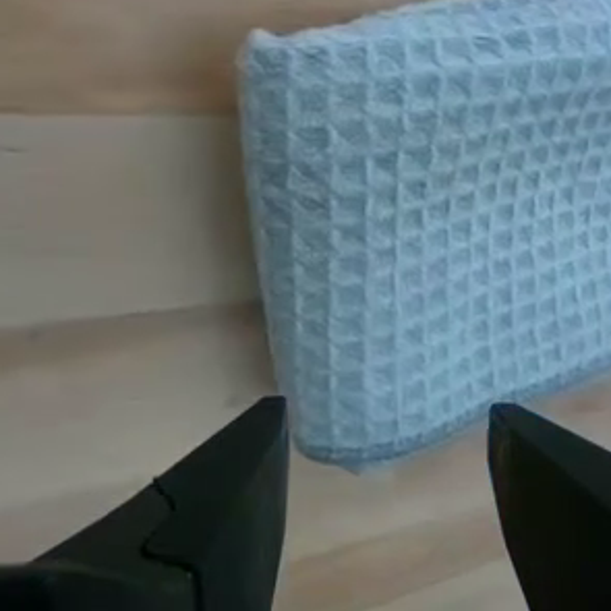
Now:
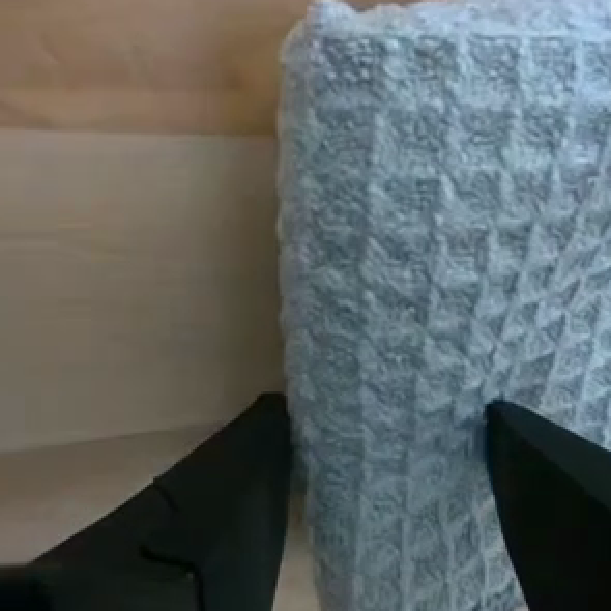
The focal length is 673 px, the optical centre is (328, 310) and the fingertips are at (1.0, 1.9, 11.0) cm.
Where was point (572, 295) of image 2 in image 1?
[447, 209]
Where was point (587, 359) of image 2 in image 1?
[468, 263]
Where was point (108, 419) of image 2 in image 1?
[142, 298]
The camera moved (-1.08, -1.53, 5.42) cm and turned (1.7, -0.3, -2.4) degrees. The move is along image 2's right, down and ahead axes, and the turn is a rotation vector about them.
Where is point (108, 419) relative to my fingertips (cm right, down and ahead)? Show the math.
Match in image 1: (142, 298)
Lens distortion: small
Without the rotation = (142, 298) rotated by (-1.7, 0.3, 2.4) degrees = (146, 310)
Shift in y = 310 - 419 = -109 px
Pixels from centre = 310 - 310 = 0 px
Depth = (focal length * move down - pixels from centre * move ahead) / shift = (673 * (-1.53) - 0 * 5.42) / (-109) = (-1029.69 - 0) / (-109) = -1029.69 / (-109) = 9.4 cm
Right of the camera = (x - centre x) * depth / focal length = (108 - 328) * 9.4 / 673 = -3.1 cm
Down from the camera = (y - centre y) * depth / focal length = (419 - 310) * 9.4 / 673 = 1.5 cm
Offset = (right, down, depth) - fingertips = (-3.1, 1.5, 9.4) - (1.0, 1.9, 11.0) = (-4.1, -0.4, -1.6) cm
Between the fingers? maybe
